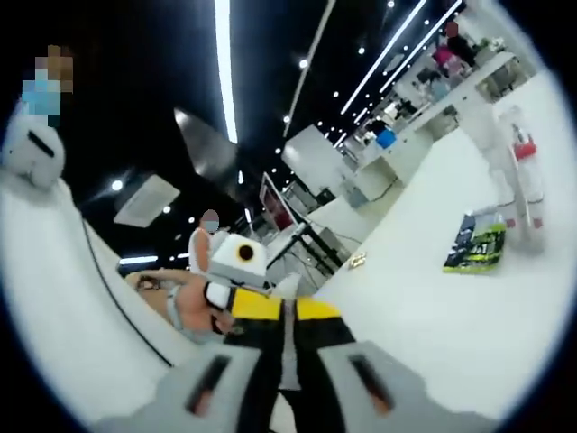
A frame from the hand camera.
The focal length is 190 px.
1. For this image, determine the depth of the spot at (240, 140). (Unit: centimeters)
Around 351.2 centimeters.
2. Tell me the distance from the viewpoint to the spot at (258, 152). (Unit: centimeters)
Maybe 436.3 centimeters.
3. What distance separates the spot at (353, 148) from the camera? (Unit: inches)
Close to 199.4 inches.
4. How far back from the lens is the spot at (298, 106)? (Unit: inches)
The camera is 148.7 inches from the spot at (298, 106).
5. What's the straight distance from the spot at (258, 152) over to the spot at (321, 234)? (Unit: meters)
That's roughly 3.070 meters.
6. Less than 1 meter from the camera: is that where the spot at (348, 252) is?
Nope
